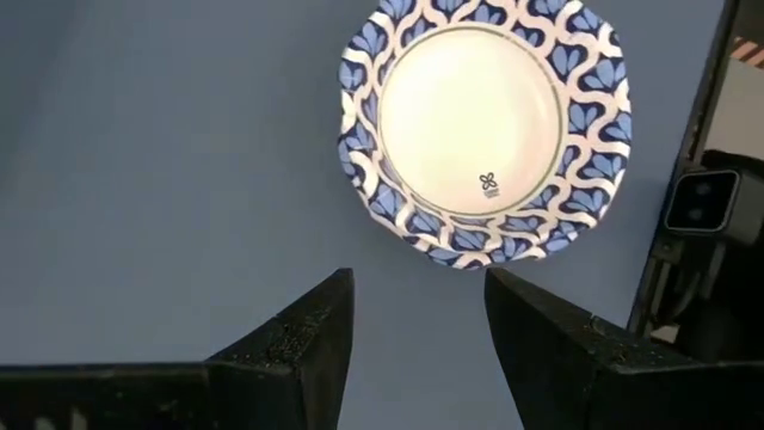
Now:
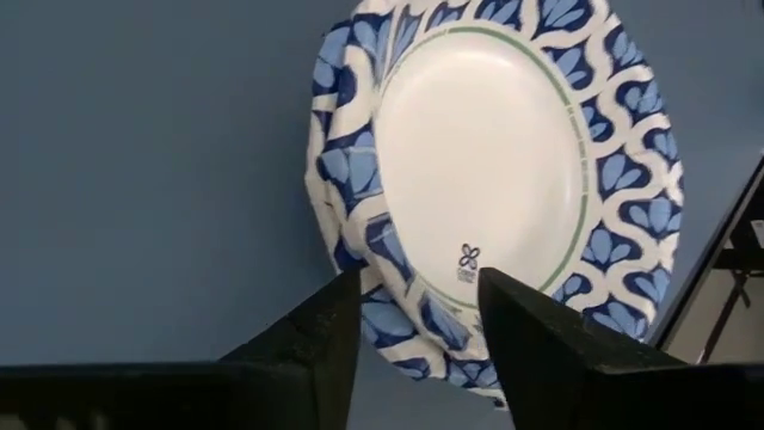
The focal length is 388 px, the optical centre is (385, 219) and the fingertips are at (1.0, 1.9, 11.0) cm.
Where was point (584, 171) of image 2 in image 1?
[543, 69]
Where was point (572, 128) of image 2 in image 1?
[516, 46]
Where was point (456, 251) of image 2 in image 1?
[477, 182]
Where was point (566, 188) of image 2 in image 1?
[535, 95]
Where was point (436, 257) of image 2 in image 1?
[465, 194]
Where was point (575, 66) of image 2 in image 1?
[489, 13]
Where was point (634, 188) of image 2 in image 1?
[580, 64]
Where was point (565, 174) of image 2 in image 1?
[530, 85]
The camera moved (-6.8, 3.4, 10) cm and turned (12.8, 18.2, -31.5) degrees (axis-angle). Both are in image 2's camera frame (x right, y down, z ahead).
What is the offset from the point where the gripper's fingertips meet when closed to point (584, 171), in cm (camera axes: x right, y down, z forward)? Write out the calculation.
In image 1: (543, 69)
Lens distortion: small
With the camera's turn undone = (543, 69) rotated by (-12.8, -18.2, 31.5) degrees = (439, 227)
Disparity in x = 439 - 584 = -145 px
Pixels from centre = 439 - 385 = 54 px
Depth = (focal length · move right - pixels from centre · move ahead) / disparity = (388 · (-6.8) - 54 · 10) / (-145) = (-2638.4 - 540) / (-145) = -3178.4 / (-145) = 21.9 cm
Right of the camera = (x - centre x) · depth / focal length = (584 - 385) · 21.9 / 388 = 11.2 cm
Down from the camera = (y - centre y) · depth / focal length = (171 - 219) · 21.9 / 388 = -2.7 cm
From the fingertips = (right, down, depth) - fingertips = (11.2, -2.7, 21.9) - (1.0, 1.9, 11.0) = (10.2, -4.6, 10.9) cm
Would the fingertips close on that exact spot? no
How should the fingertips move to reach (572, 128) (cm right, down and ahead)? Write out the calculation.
In image 1: (516, 46)
Lens distortion: small
With the camera's turn undone = (516, 46) rotated by (-12.8, -18.2, 31.5) degrees = (430, 197)
Disparity in x = 430 - 572 = -142 px
Pixels from centre = 430 - 385 = 45 px
Depth = (focal length · move right - pixels from centre · move ahead) / disparity = (388 · (-6.8) - 45 · 10) / (-142) = (-2638.4 - 450) / (-142) = -3088.4 / (-142) = 21.7 cm
Right of the camera = (x - centre x) · depth / focal length = (572 - 385) · 21.7 / 388 = 10.5 cm
Down from the camera = (y - centre y) · depth / focal length = (128 - 219) · 21.7 / 388 = -5.1 cm
From the fingertips = (right, down, depth) - fingertips = (10.5, -5.1, 21.7) - (1.0, 1.9, 11.0) = (9.5, -7.0, 10.7) cm
Would the fingertips close on that exact spot? no
